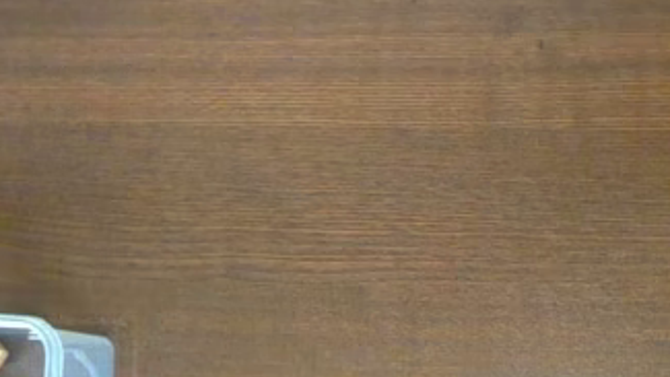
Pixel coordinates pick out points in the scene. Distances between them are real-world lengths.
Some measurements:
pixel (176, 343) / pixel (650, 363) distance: 30 centimeters
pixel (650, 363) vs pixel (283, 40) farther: Pixel (283, 40)
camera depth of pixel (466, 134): 45 centimeters
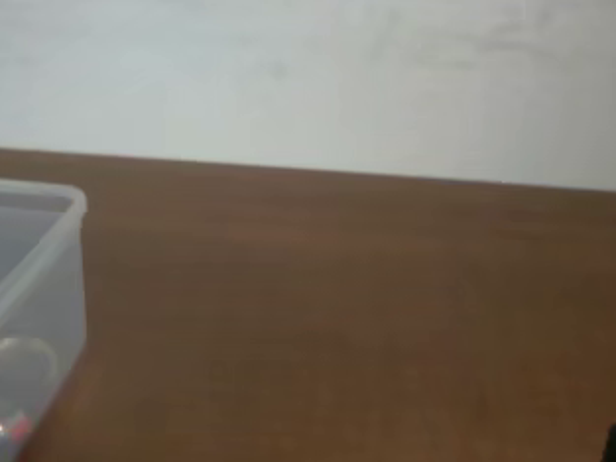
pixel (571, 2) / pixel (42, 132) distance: 52 centimeters
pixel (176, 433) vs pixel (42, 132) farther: Pixel (42, 132)
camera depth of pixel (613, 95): 58 centimeters
